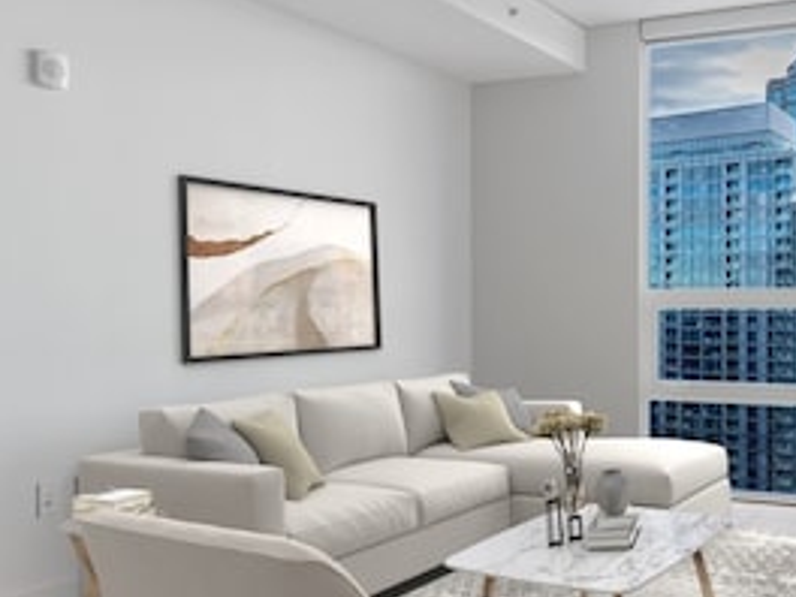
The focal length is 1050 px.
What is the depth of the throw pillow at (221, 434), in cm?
384.6
